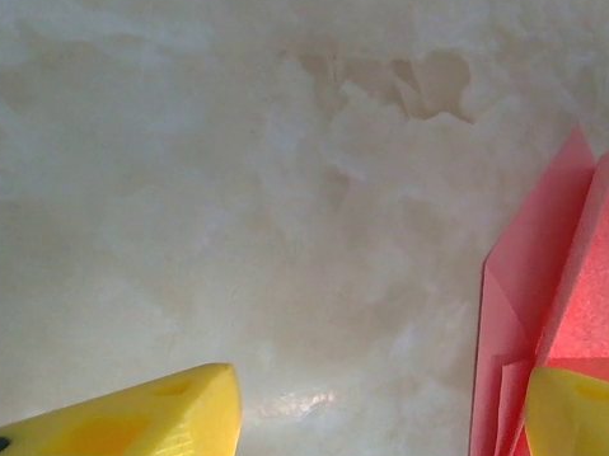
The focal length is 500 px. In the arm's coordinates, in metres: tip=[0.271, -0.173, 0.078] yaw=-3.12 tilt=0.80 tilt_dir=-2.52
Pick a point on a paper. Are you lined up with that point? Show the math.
Paper: at (586, 239)
Where the gripper would land if it went straight down: (236, 320)
Offset right in the picture ≈ 0.171 m
Offset up in the picture ≈ 0.013 m
Picture right, in the arm's axes = (cos(yaw), sin(yaw)) = (cos(-3.12), sin(-3.12)) = (-1.000, -0.022)
Picture up, in the arm's axes = (-sin(yaw), cos(yaw)) = (0.022, -1.000)
Move = offset right × picture right + offset up × picture up = 0.171 × (-1.000, -0.022) + 0.013 × (0.022, -1.000) = (-0.171, -0.017) m
Target = tip + move = (0.271, -0.173) + (-0.171, -0.017) = (0.100, -0.190) m
Length of the move = √((-0.171)² + (-0.017)²) = 0.172 m
Lined up (within 0.02 m)? 0.172 ≥ 0.02, so no
